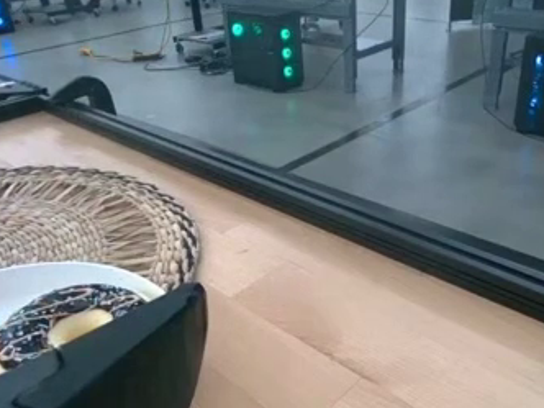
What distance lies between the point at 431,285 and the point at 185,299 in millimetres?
283

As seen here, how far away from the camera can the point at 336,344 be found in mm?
310

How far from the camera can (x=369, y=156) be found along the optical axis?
2576mm

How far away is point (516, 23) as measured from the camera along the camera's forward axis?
8.932 feet

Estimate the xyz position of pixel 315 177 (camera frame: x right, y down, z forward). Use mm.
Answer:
(204, -116, 2408)

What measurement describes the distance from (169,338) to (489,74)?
3.449 meters

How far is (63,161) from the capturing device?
1.964ft

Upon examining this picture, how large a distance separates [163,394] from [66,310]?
0.792 ft

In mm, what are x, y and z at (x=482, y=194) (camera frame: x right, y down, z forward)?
(889, -42, 2150)

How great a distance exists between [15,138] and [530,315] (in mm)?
607

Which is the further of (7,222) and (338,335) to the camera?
(7,222)

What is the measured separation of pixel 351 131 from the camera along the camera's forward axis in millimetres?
2864

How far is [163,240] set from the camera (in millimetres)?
434

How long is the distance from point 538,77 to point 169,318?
2908mm

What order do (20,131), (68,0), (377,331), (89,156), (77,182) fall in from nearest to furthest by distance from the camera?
(377,331) < (77,182) < (89,156) < (20,131) < (68,0)

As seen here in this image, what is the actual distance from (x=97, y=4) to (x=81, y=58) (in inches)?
57.53

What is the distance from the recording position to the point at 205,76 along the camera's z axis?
4.004 m

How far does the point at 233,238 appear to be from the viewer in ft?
1.426

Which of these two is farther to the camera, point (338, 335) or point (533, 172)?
point (533, 172)

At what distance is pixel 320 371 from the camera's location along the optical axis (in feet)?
0.959

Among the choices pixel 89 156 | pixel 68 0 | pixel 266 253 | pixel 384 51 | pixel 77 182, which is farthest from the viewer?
pixel 68 0

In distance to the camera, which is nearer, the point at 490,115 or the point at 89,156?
the point at 89,156

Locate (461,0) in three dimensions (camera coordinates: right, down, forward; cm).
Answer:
(174.2, -186.2, 477.3)
